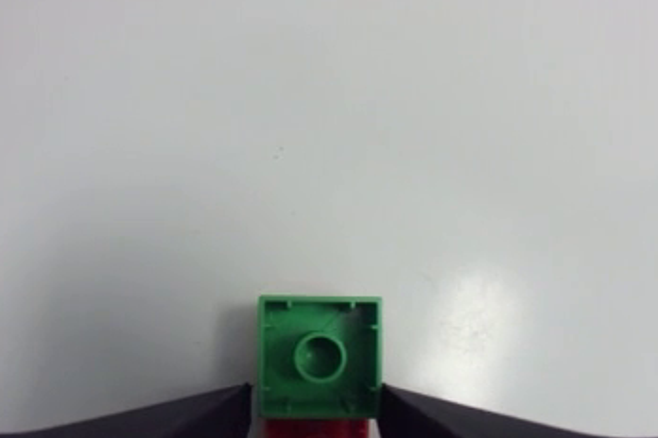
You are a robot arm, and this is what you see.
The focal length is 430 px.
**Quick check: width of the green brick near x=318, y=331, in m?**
0.032 metres

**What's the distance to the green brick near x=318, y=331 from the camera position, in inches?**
4.3 inches

